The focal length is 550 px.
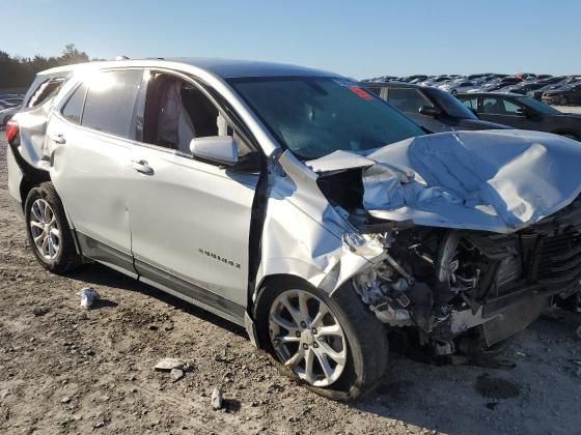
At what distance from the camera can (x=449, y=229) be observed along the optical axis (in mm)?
2846

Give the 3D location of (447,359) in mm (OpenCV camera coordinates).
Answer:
(959, 870, 3337)

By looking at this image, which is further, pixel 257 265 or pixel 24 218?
pixel 24 218

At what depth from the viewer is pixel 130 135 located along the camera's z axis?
4077 mm

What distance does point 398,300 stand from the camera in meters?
2.85

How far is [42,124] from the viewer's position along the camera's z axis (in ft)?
16.4

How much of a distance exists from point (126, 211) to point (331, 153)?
166 cm

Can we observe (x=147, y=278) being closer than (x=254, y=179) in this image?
No

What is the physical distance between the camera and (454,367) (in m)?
3.52

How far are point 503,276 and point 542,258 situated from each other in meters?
0.28

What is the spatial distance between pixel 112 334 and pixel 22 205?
2.07 metres

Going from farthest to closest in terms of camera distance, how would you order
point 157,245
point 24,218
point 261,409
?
point 24,218
point 157,245
point 261,409

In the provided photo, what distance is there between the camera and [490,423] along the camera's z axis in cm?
295

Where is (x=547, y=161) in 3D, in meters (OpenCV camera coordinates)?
(1.52, -0.33, 3.21)

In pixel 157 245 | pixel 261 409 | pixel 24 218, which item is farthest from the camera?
pixel 24 218

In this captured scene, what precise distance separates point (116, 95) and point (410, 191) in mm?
2585

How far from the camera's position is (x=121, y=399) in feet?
10.6

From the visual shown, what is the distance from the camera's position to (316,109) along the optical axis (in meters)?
3.84

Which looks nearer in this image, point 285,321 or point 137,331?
point 285,321

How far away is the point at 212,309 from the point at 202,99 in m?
1.43

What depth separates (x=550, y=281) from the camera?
10.2 feet

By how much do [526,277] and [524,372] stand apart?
71 cm

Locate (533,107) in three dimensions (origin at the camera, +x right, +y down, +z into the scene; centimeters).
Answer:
(533, -242, 1191)
